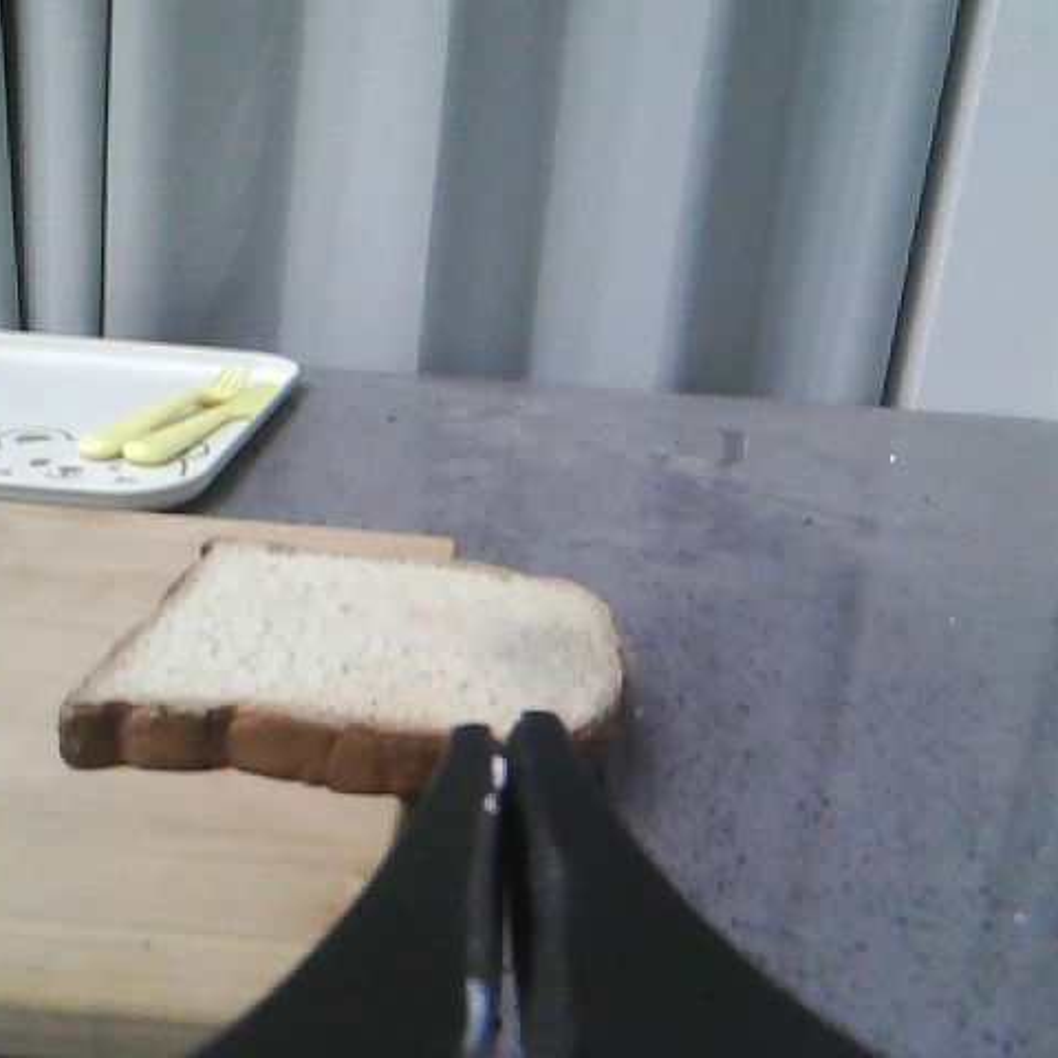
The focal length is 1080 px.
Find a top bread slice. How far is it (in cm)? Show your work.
Position in the image: (285, 662)
Edges: (113, 649), (617, 696)
Apparent span = √((617 - 113)² + (696 - 649)²) = 506 px
True span ≈ 13.5 cm
Depth = focal length · true span / apparent span = 1080 · 13.5 / 506 = 28.8 cm
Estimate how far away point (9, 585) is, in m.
0.361
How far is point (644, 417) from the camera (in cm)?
68.9
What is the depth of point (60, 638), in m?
0.331
